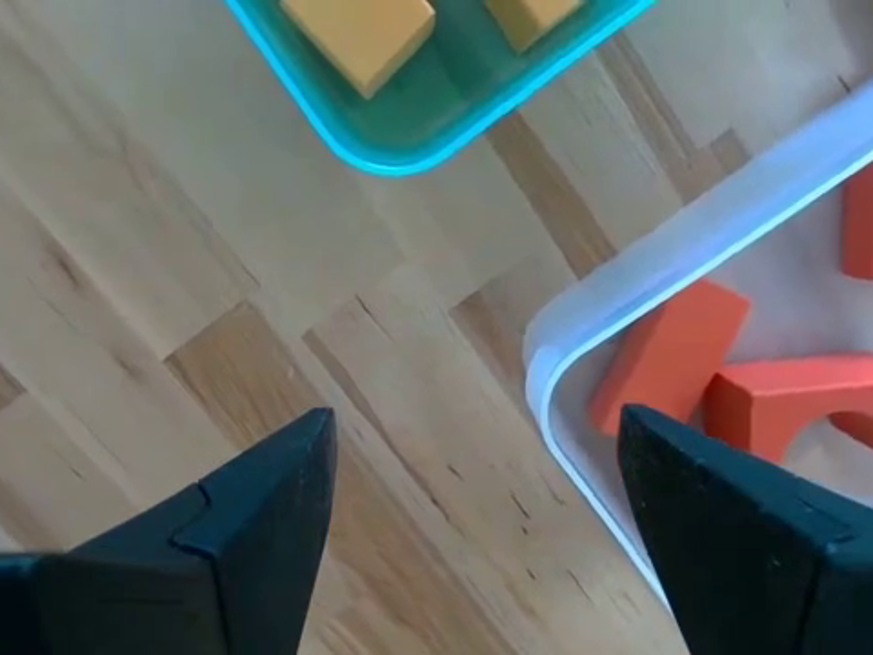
Measured along the approach axis, the fingertips are short of the teal bin at (x=462, y=82) by 11.1 cm.
In the wrist camera frame, the gripper points at the teal bin at (x=462, y=82) by going up.
Along the tool axis, the orange block at (x=862, y=390) sits beyond the tool tip by 7.6 cm.
